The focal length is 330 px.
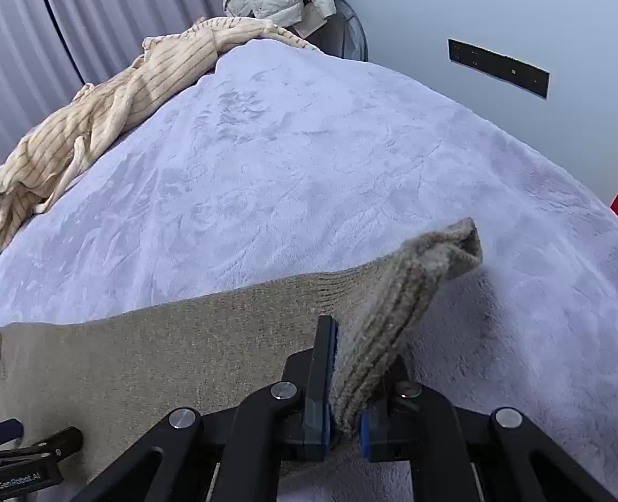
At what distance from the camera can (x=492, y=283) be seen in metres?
0.134

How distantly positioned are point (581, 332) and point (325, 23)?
5.916 feet

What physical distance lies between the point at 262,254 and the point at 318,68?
0.848 ft

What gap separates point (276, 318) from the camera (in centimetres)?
16.2

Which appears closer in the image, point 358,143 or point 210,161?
point 358,143

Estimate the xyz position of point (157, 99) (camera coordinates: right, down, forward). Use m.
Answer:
(-0.268, -0.259, 0.486)

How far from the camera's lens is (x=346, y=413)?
7.2cm

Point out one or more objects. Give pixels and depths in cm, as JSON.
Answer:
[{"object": "white jacket", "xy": [279, 4], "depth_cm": 119.6}, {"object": "sleeve", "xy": [163, 359], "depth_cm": 16.4}]

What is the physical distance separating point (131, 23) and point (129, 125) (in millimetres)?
1260

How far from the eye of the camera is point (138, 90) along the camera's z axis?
46.0cm

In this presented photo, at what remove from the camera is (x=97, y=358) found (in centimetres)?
17.5

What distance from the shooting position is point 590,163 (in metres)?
0.665

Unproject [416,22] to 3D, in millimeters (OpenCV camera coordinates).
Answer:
(389, -880, 990)

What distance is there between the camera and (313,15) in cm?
129.7

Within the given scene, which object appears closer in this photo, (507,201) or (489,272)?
(489,272)

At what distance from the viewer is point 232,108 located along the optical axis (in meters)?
0.334

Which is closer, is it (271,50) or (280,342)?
(280,342)

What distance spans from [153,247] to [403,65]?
1392 millimetres
